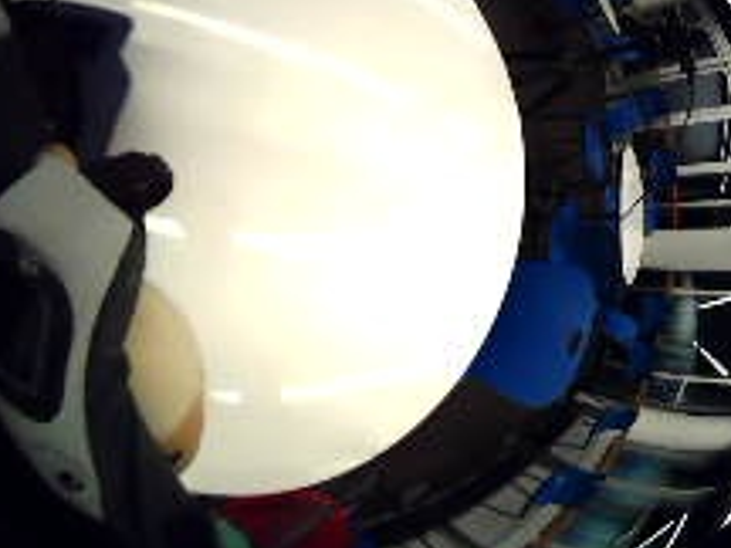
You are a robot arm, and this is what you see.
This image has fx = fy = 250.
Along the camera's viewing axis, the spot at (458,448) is 197.8 centimetres out.
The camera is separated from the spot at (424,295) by 38.4 centimetres.
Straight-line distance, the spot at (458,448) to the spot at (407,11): 271.7 centimetres.
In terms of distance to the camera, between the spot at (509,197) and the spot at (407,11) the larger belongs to the spot at (509,197).
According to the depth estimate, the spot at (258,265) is 26.5 centimetres from the camera.
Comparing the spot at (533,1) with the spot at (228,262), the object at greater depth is the spot at (533,1).
